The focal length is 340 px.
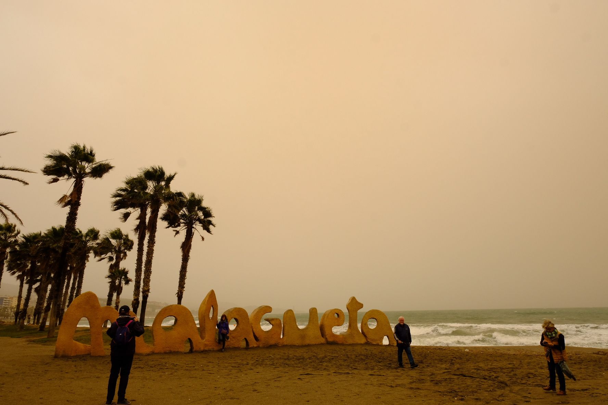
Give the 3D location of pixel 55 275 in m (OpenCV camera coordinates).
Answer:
(-14.58, 4.26, 20.16)

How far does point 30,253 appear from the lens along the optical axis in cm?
2741

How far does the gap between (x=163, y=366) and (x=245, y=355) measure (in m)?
3.46

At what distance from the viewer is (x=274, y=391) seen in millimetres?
7750

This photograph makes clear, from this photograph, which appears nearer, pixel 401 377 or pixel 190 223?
pixel 401 377

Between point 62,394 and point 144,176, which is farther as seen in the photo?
point 144,176

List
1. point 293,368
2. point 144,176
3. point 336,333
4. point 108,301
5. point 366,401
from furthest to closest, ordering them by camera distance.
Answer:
1. point 108,301
2. point 144,176
3. point 336,333
4. point 293,368
5. point 366,401

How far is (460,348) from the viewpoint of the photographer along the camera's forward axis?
19203 mm

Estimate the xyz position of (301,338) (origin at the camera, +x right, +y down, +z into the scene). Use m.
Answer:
(-0.12, 6.52, 16.52)

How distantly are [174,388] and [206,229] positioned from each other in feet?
59.2

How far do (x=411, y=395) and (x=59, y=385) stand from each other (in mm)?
8005

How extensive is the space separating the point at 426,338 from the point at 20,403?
29.1 meters

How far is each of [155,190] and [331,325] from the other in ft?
43.8

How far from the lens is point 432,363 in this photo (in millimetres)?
11898

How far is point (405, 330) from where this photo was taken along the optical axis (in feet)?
35.9

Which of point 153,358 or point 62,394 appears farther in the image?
point 153,358

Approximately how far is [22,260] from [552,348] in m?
41.2

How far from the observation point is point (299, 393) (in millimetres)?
7586

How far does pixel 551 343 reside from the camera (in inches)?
298

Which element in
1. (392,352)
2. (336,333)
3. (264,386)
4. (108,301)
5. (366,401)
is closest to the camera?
(366,401)

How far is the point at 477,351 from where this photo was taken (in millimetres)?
17016

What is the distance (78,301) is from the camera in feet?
39.6

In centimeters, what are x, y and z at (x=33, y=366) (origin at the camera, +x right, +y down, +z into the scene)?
(-804, 488, 1021)
